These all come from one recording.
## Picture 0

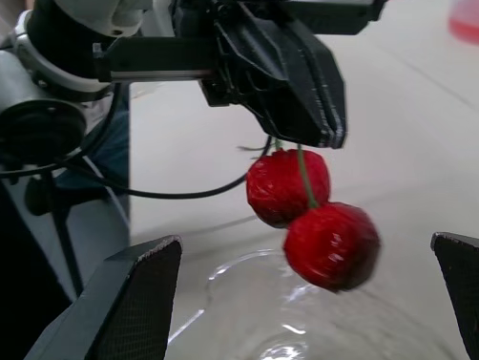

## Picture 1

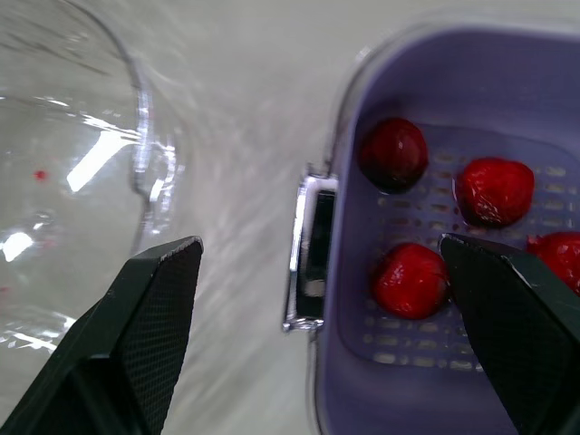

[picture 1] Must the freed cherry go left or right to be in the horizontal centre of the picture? left
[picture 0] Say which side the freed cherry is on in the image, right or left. right
